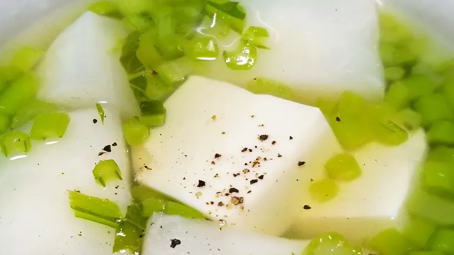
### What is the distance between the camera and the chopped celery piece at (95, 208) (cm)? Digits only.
20

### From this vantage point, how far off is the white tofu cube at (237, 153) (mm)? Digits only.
209

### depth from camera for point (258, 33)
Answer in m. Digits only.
0.23

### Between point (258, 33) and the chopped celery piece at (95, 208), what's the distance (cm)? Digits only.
6

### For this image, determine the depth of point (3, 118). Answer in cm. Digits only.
22

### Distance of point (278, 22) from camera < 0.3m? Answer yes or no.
yes

